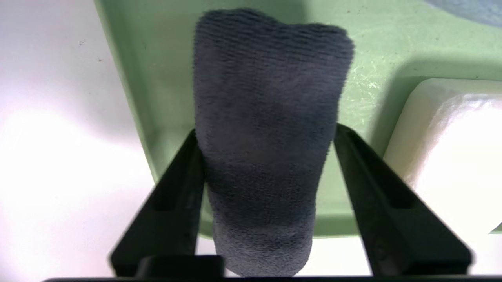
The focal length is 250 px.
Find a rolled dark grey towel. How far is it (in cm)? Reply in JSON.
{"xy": [267, 129], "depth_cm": 8.4}
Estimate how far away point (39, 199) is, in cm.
15.9
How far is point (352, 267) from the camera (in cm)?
19.9
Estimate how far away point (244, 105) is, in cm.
8.2
